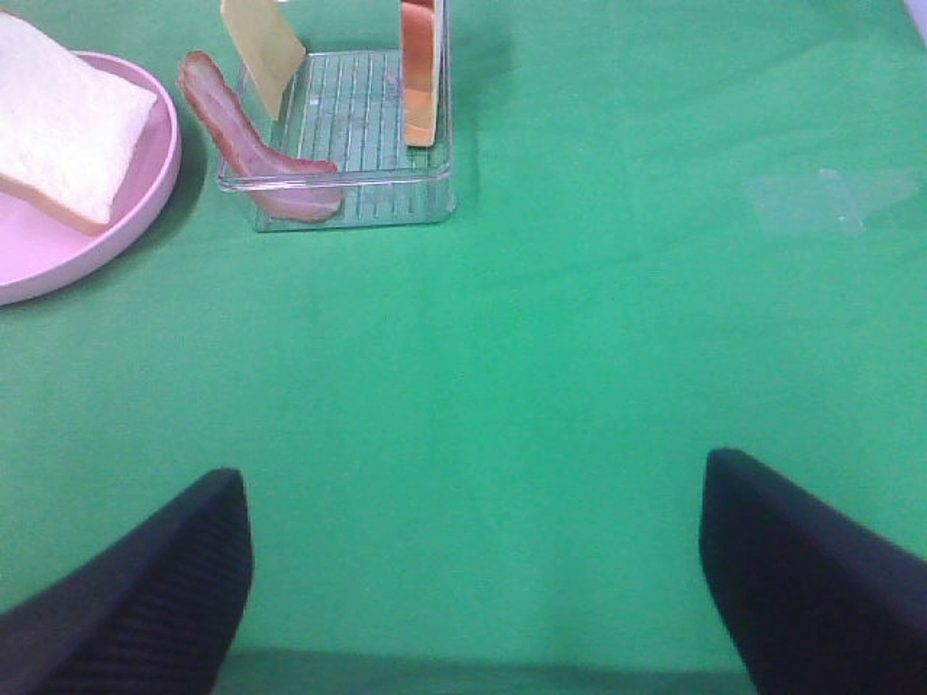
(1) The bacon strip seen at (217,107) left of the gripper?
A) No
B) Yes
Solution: B) Yes
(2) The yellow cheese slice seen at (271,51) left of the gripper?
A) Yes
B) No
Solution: A) Yes
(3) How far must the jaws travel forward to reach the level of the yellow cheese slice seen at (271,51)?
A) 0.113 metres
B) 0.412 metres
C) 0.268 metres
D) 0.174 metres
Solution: B) 0.412 metres
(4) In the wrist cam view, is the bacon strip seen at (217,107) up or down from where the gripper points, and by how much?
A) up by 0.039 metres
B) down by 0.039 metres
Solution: A) up by 0.039 metres
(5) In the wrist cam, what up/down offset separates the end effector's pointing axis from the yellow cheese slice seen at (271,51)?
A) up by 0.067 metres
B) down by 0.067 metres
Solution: A) up by 0.067 metres
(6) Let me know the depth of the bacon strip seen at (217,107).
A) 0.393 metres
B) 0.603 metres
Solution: A) 0.393 metres
